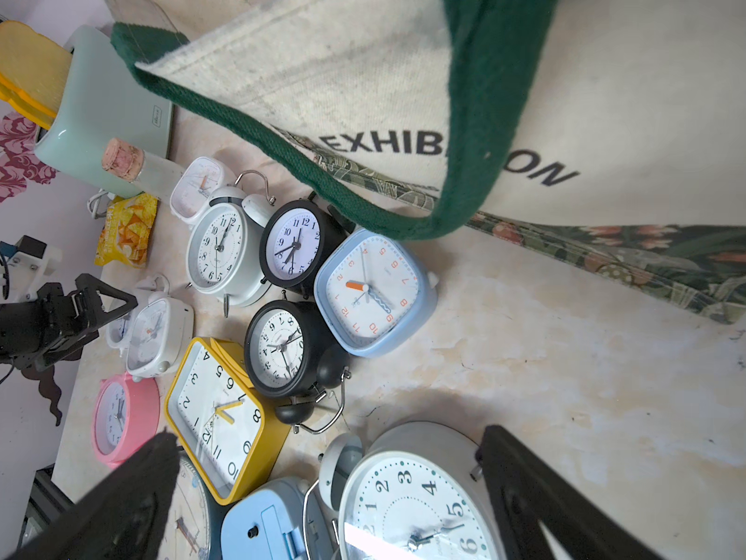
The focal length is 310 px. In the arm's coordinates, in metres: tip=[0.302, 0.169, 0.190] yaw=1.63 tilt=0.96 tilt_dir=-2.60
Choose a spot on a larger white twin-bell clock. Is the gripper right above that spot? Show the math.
Larger white twin-bell clock: at (416, 499)
Spot straight below the gripper: (463, 415)
Offset right in the image ≈ -0.026 m
Offset up in the image ≈ -0.046 m
Image right, in the arm's axes = (cos(yaw), sin(yaw)) = (cos(1.63), sin(1.63)) = (-0.059, 0.998)
Image up, in the arm's axes = (-sin(yaw), cos(yaw)) = (-0.998, -0.059)
Move = offset right · image right + offset up · image up = -0.026 · (-0.059, 0.998) + (-0.046) · (-0.998, -0.059) = (0.047, -0.023) m
Target = tip + move = (0.302, 0.169) + (0.047, -0.023) = (0.349, 0.146) m
Length of the move = √(0.047² + (-0.023)²) = 0.052 m
Lined up (within 0.02 m)? 0.052 ≥ 0.02, so no
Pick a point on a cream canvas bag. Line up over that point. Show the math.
Cream canvas bag: at (619, 96)
Spot straight below the gripper: (463, 415)
Offset right in the image ≈ 0.087 m
Offset up in the image ≈ 0.084 m
Image right, in the arm's axes = (cos(yaw), sin(yaw)) = (cos(1.63), sin(1.63)) = (-0.059, 0.998)
Image up, in the arm's axes = (-sin(yaw), cos(yaw)) = (-0.998, -0.059)
Move = offset right · image right + offset up · image up = 0.087 · (-0.059, 0.998) + 0.084 · (-0.998, -0.059) = (-0.089, 0.082) m
Target = tip + move = (0.302, 0.169) + (-0.089, 0.082) = (0.213, 0.251) m
Length of the move = √((-0.089)² + 0.082²) = 0.121 m
Lined up before moving (within 0.02 m)? 0.121 ≥ 0.02, so no
